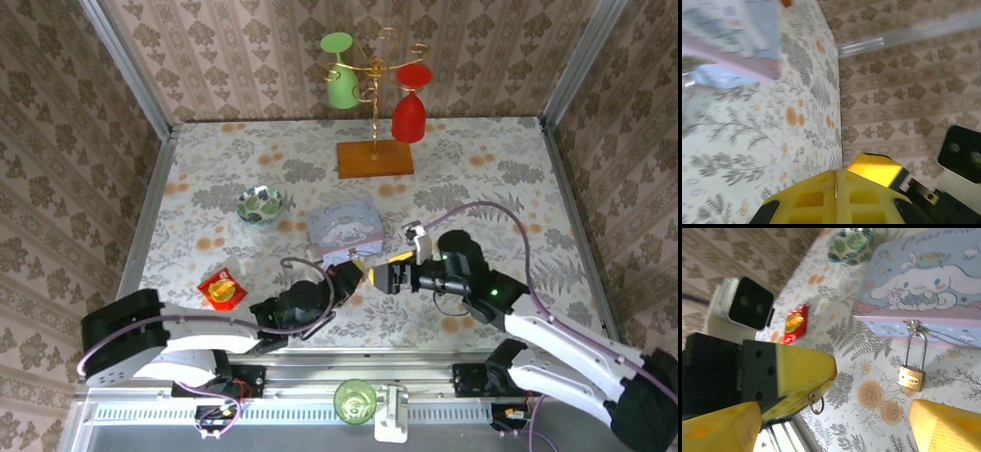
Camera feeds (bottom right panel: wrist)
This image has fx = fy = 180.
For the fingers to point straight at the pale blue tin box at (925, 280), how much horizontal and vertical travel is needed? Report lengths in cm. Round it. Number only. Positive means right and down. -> (10, -5)
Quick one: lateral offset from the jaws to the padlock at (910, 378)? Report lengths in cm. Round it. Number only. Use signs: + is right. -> 10
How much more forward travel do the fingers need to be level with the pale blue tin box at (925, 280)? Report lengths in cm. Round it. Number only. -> 14
